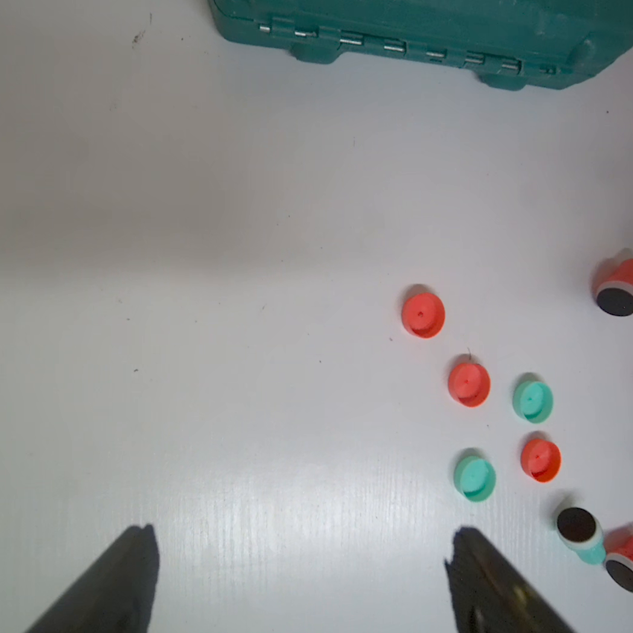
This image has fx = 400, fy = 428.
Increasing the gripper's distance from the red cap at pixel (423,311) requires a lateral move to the left.
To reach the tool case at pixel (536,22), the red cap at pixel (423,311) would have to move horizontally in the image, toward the right.
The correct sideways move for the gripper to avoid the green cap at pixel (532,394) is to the left.
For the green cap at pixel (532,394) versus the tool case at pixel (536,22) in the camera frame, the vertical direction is down.
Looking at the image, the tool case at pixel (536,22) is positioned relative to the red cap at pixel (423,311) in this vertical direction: up.
